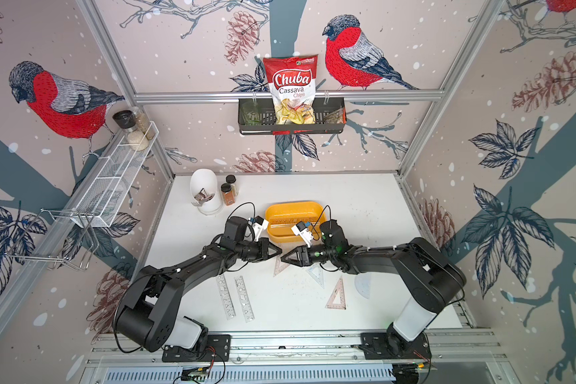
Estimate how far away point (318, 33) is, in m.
0.826
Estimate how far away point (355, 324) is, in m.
0.795
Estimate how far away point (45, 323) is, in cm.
60.7
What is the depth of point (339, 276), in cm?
89.2
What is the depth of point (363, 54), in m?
0.866
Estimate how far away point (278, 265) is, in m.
0.819
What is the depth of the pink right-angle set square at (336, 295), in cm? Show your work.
Physical span ≈ 9.4 cm
Edge pixels: (335, 309), (338, 281)
Span in the image = √((338 - 335)² + (309 - 281)²) = 28 px
Focal length ≈ 240 px
Depth = focal length × physical span / span in the image = 240 × 9.4 / 28 = 80.6 cm
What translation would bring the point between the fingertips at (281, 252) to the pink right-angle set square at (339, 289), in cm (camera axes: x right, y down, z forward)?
20.5, 13.7, 2.4
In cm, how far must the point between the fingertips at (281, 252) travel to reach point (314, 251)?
11.9
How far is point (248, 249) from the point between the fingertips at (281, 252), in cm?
13.9
